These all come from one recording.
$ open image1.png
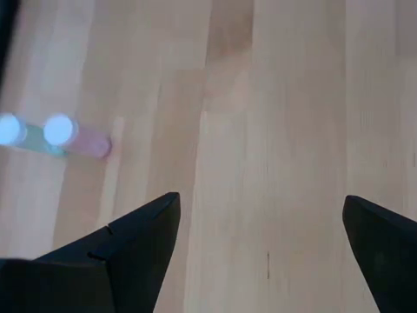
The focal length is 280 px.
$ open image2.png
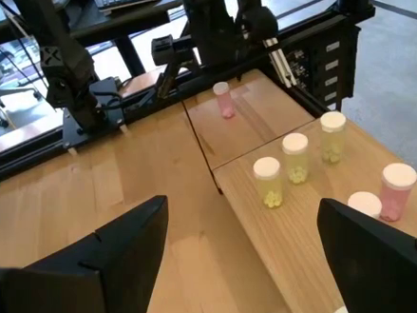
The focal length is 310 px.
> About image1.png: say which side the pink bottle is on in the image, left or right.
left
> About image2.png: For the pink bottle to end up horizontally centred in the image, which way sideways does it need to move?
left
